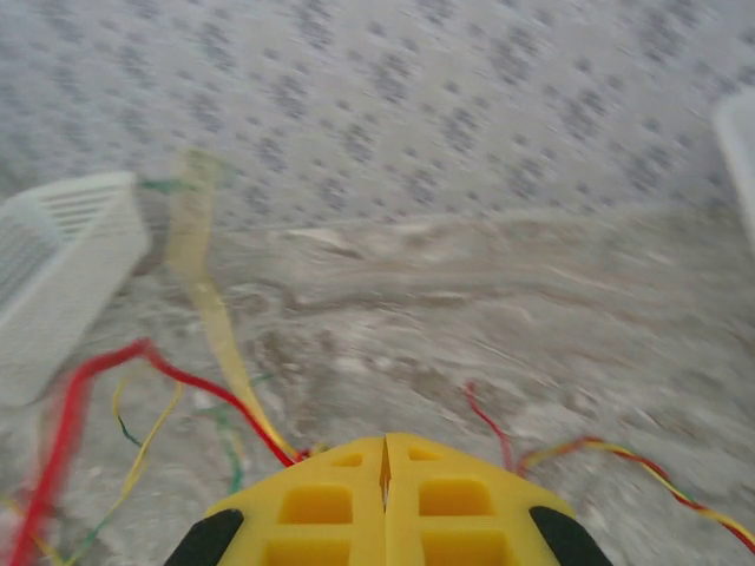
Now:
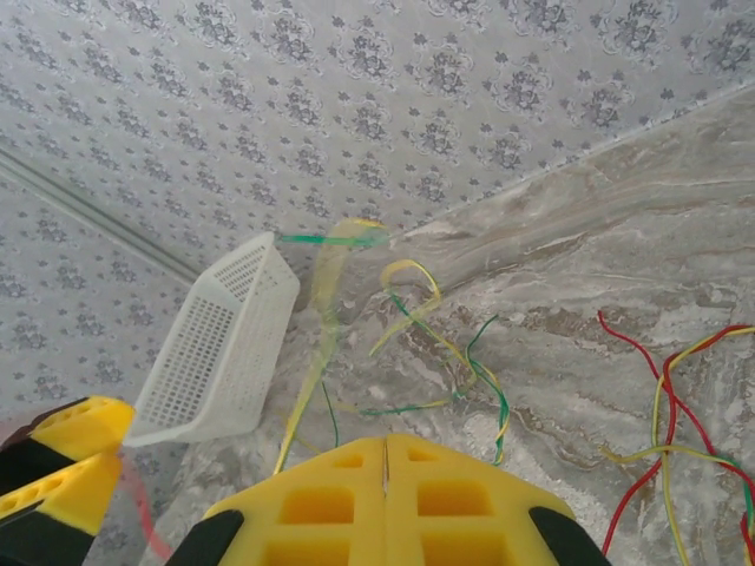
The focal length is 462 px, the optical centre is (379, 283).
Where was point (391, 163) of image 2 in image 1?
[299, 149]
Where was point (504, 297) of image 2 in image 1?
[375, 336]
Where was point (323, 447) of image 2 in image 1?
[112, 449]
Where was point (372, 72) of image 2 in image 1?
[313, 42]
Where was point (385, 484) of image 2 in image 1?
on the gripper
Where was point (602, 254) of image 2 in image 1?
[485, 322]
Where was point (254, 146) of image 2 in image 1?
[141, 65]
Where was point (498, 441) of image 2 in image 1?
hidden
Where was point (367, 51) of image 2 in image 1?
[315, 15]
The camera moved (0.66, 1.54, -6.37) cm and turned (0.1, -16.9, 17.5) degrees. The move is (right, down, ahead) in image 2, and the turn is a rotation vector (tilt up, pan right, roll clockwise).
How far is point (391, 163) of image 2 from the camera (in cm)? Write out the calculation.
Match in image 1: (299, 149)
Lens distortion: small
Without the rotation = (299, 149) rotated by (-0.1, 16.9, -17.5) degrees = (398, 162)
Disparity in x = 398 − 391 = 7 px, too small to triangulate
Depth by eye ≈ 61.6 cm
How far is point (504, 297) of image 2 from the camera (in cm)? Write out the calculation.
Match in image 1: (375, 336)
Lens distortion: small
Without the rotation = (375, 336) rotated by (-0.1, 16.9, -17.5) degrees = (530, 317)
Disparity in x = 530 − 504 = 26 px
Pixels from centre = 530 − 379 = 151 px
Depth = (focal length × move right − pixels from centre × move ahead) ÷ disparity = (462 × 0.66 − 151 × (-6.37)) ÷ 26 = (304.92 − (-961.87)) ÷ 26 = 1266.79 ÷ 26 = 48.7 cm
